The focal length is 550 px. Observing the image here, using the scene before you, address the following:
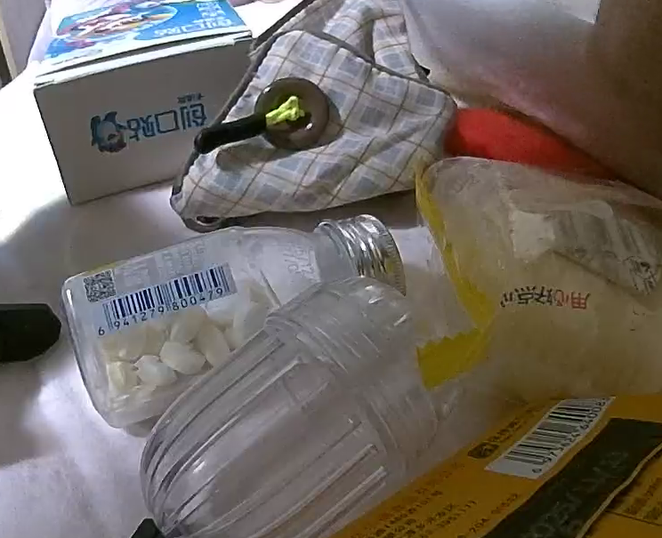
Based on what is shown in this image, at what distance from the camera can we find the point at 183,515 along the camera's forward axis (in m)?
0.081

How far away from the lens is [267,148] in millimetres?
148

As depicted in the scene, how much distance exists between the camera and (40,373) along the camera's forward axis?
120mm

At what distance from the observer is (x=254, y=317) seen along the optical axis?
0.106 metres
